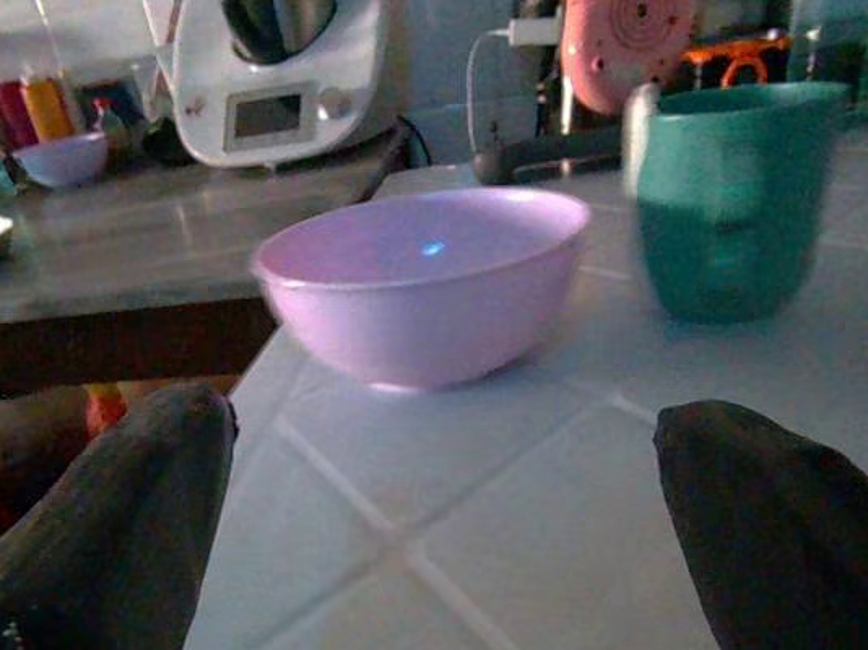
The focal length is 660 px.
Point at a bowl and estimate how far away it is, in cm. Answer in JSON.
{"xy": [415, 291], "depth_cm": 21.3}
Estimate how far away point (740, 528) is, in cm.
7.9
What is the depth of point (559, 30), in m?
0.72
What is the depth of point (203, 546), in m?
0.09
